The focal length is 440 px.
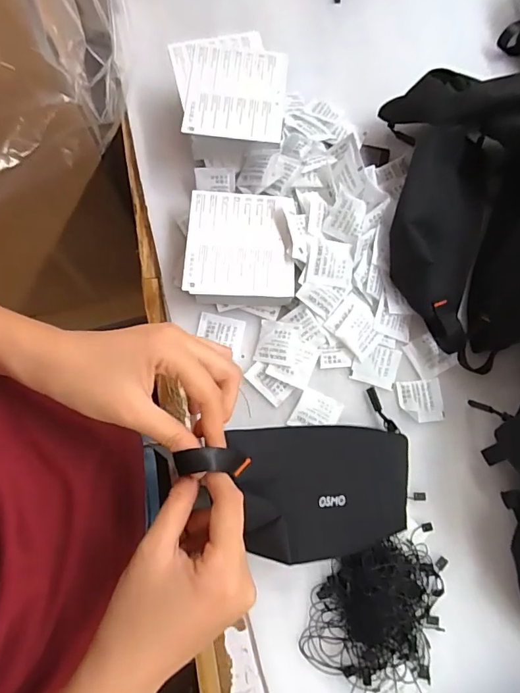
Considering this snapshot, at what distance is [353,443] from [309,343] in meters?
0.108

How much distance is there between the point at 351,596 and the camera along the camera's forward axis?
349 millimetres

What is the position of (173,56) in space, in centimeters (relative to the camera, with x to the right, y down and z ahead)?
(-8.3, -27.8, 43.4)

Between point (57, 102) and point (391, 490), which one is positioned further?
point (57, 102)

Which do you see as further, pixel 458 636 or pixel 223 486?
pixel 458 636

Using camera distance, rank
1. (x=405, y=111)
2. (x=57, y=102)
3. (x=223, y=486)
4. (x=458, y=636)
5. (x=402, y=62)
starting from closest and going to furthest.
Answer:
(x=223, y=486)
(x=458, y=636)
(x=57, y=102)
(x=405, y=111)
(x=402, y=62)

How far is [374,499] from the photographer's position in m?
0.348

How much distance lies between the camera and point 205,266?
403 millimetres

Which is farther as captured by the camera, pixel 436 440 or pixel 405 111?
pixel 405 111

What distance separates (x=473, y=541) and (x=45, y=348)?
0.381m

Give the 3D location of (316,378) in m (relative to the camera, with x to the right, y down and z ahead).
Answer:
(0.053, 0.030, 0.408)

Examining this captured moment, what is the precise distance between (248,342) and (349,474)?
0.155 m

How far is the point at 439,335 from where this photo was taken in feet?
1.357

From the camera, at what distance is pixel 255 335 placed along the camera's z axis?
42.2cm

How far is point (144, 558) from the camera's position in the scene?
23.8cm

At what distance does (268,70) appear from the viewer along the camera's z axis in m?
0.442

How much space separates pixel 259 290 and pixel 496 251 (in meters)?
0.243

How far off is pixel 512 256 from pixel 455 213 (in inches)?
2.86

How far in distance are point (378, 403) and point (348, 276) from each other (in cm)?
12.2

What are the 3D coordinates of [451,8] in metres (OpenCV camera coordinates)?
(0.236, -0.415, 0.549)

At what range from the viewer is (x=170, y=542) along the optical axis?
0.245 metres

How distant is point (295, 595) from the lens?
0.359 m

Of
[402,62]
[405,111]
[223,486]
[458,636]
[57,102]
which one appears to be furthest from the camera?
[402,62]
